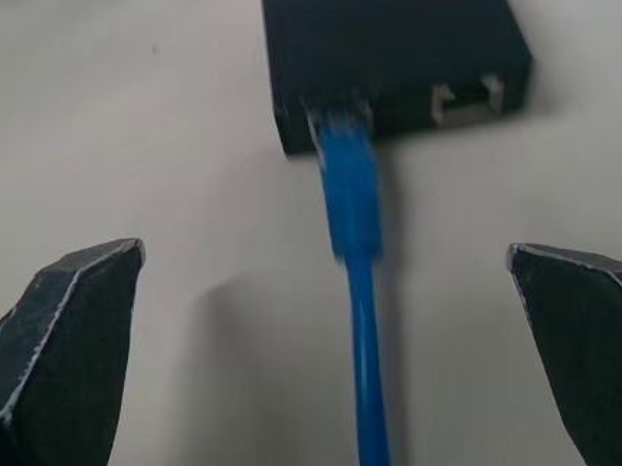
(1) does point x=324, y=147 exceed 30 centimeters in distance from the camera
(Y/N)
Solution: N
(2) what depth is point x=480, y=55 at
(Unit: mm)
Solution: 119 millimeters
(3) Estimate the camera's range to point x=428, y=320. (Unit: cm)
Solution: 10.7 centimeters
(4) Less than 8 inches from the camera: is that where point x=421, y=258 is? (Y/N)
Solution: Y
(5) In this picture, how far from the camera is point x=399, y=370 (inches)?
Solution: 4.1 inches
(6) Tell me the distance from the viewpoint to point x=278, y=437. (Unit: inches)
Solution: 4.0 inches
